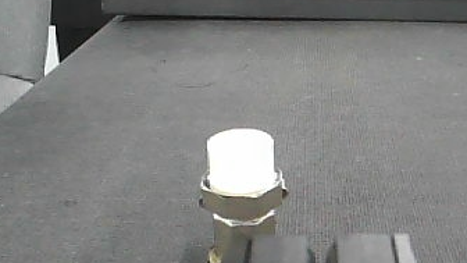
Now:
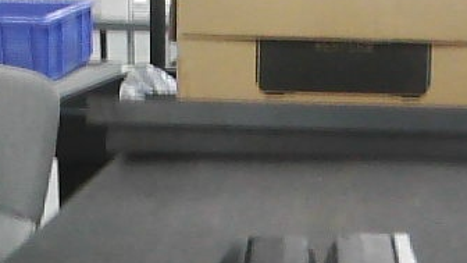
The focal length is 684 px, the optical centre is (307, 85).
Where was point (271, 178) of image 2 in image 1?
[271, 39]
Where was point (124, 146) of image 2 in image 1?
[120, 9]
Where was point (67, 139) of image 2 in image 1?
[62, 4]
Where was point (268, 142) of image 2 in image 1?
[268, 3]
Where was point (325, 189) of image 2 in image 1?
[326, 49]
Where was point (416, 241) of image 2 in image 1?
[417, 95]
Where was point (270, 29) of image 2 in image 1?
out of view
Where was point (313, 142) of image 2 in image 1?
[313, 3]
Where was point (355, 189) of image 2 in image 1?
[355, 48]
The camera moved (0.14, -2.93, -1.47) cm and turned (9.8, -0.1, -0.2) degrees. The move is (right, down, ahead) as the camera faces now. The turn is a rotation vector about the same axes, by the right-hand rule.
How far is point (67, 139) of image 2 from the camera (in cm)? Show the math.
Same point in image 1: (62, 4)
Lens distortion: small
Without the rotation = (62, 4) rotated by (-9.8, 0.1, 0.2) degrees = (65, 121)
Shift in y = 121 - 139 = -18 px
Pixels from centre = 121 - 85 = 36 px
Depth = (focal length · move down - pixels from centre · move ahead) / shift = (684 · (-2.93) - 36 · (-1.47)) / (-18) = (-2004.12 - (-52.92)) / (-18) = -1951.2 / (-18) = 108.4 cm
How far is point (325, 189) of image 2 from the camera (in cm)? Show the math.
Same point in image 1: (326, 49)
Lens distortion: small
Without the rotation = (326, 49) rotated by (-9.8, 0.1, 0.2) degrees = (327, 166)
Shift in y = 166 - 189 = -23 px
Pixels from centre = 166 - 85 = 81 px
Depth = (focal length · move down - pixels from centre · move ahead) / shift = (684 · (-2.93) - 81 · (-1.47)) / (-23) = (-2004.12 - (-119.07)) / (-23) = -1885.05 / (-23) = 82.0 cm
